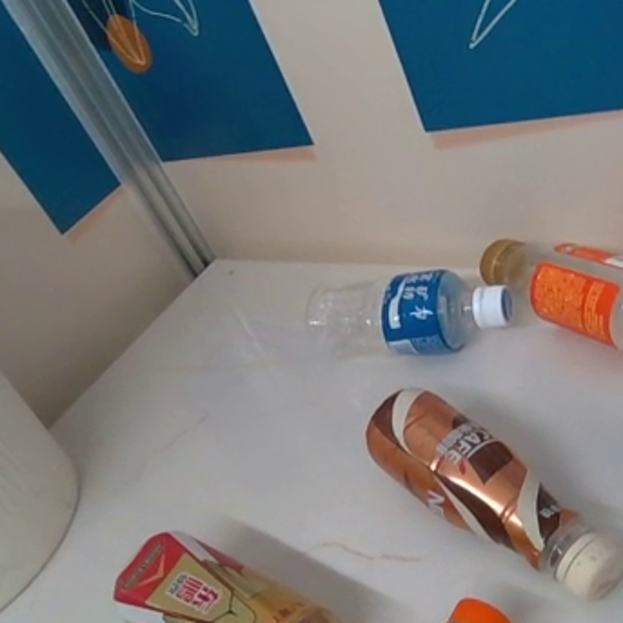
Jaw opening for the brown-labelled bottle near [444, 456]?
A. 25 millimetres
B. 48 millimetres
B
How far from the blue lemon-label bottle near [411, 313] is the brown-labelled bottle near [444, 456]?
A. 265 millimetres
B. 153 millimetres
C. 458 millimetres
B
the blue lemon-label bottle near [411, 313], width
A. 170 millimetres
B. 86 millimetres
C. 121 millimetres
D. 61 millimetres
D
Measure longest side of the brown-labelled bottle near [444, 456].
A. 265 millimetres
B. 165 millimetres
B
In the real world, how long is the blue lemon-label bottle near [411, 313]?
A. 162 millimetres
B. 291 millimetres
A
How far is the brown-labelled bottle near [444, 456] from me, looking through this camera?
A. 213 millimetres
B. 412 millimetres
B
